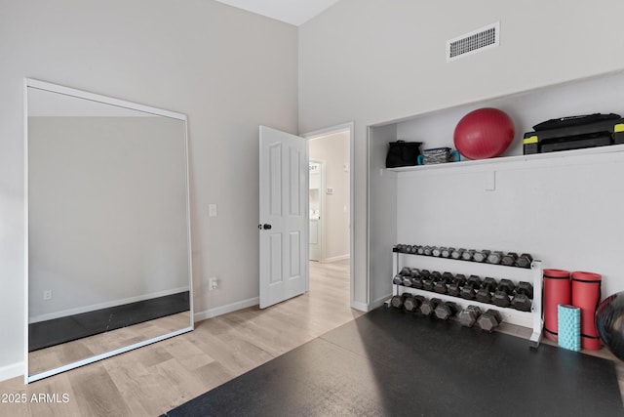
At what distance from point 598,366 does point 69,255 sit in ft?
13.7

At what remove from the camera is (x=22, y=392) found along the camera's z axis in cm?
213

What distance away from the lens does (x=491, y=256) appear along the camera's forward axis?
3.00 meters

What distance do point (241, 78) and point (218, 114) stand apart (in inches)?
23.0

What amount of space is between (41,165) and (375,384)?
2969 mm

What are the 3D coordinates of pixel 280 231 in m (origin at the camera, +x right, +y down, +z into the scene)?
(-0.40, 0.29, 3.89)

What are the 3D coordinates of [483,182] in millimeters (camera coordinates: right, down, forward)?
(1805, -278, 3275)

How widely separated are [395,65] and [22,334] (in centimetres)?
405

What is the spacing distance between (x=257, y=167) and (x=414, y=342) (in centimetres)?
261

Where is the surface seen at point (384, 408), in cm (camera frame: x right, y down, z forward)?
(43, 118, 184)

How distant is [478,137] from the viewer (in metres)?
2.82

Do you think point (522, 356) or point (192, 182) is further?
point (192, 182)

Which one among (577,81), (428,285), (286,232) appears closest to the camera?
(577,81)

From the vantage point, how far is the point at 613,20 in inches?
83.7

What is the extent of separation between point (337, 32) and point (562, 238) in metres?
3.30

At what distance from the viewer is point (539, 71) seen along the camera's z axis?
2406mm

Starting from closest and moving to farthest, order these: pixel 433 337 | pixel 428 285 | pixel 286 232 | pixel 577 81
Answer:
pixel 577 81 → pixel 433 337 → pixel 428 285 → pixel 286 232

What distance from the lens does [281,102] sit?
4.18 metres

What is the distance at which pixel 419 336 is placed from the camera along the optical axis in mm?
2854

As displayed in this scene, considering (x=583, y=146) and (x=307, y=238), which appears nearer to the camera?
(x=583, y=146)

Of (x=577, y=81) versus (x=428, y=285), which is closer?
(x=577, y=81)

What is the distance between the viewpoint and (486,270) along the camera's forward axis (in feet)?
10.9

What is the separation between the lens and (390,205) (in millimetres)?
3885
